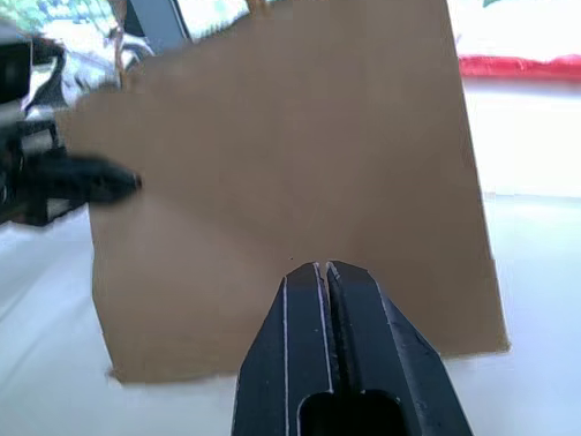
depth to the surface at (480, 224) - 0.16 m.
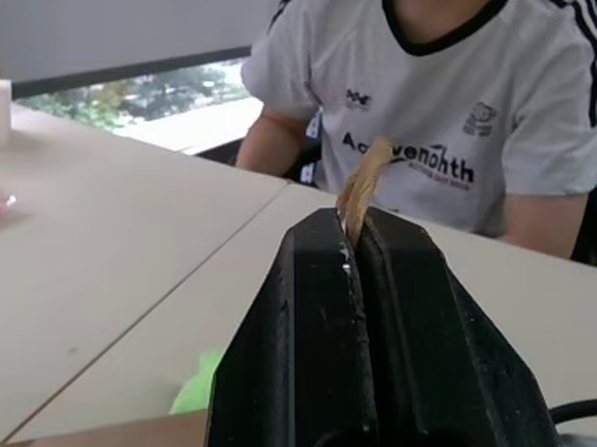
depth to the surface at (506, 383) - 0.07 m.
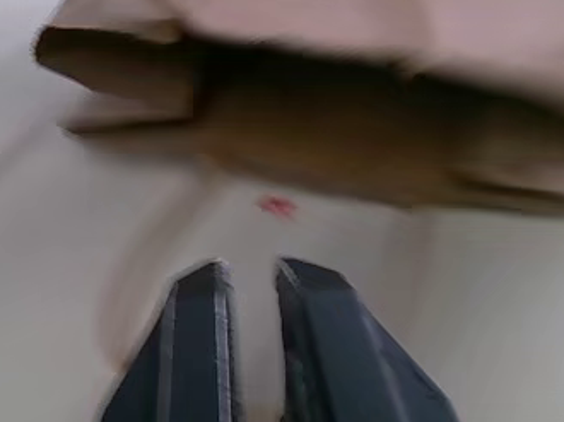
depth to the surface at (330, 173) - 0.23 m.
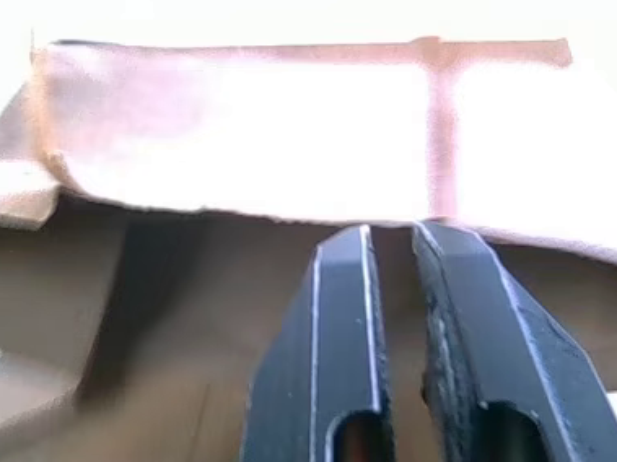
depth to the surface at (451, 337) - 0.07 m.
